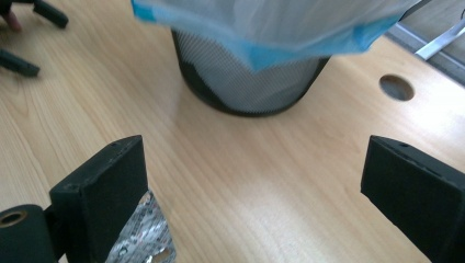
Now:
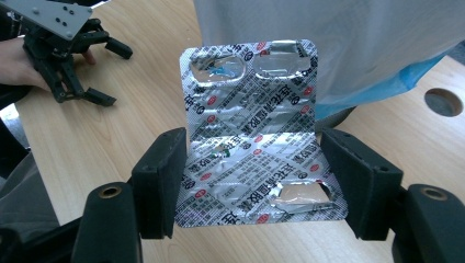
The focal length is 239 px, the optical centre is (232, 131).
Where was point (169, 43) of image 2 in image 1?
[115, 16]
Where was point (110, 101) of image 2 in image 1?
[31, 69]
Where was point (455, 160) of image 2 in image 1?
[409, 142]
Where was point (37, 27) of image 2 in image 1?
out of view
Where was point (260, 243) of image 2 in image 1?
[201, 233]
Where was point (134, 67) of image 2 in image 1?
[70, 38]
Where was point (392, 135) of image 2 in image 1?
[348, 117]
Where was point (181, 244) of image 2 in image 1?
hidden
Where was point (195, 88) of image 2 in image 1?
moved
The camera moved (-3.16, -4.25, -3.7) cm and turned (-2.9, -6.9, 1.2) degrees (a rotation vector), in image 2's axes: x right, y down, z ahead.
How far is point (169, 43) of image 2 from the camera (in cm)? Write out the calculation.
Match in image 1: (115, 16)
Lens distortion: small
Without the rotation = (115, 16) rotated by (2.9, 6.9, -1.2) degrees = (144, 9)
Disparity in y = 9 − 43 = -34 px
Pixels from centre = 9 − 131 = -122 px
Depth = (focal length × move down − pixels from centre × move ahead) ÷ disparity = (239 × (-4.25) − (-122) × (-3.7)) ÷ (-34) = (-1015.75 − 451.4) ÷ (-34) = -1467.15 ÷ (-34) = 43.2 cm
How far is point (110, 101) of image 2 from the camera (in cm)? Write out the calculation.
Match in image 1: (31, 69)
Lens distortion: small
Without the rotation = (31, 69) rotated by (2.9, 6.9, -1.2) degrees = (72, 66)
Disparity in x = 72 − 110 = -38 px
Pixels from centre = 72 − 232 = -160 px
Depth = (focal length × move right − pixels from centre × move ahead) ÷ disparity = (239 × (-3.16) − (-160) × (-3.7)) ÷ (-38) = (-755.24 − 592) ÷ (-38) = -1347.24 ÷ (-38) = 35.5 cm
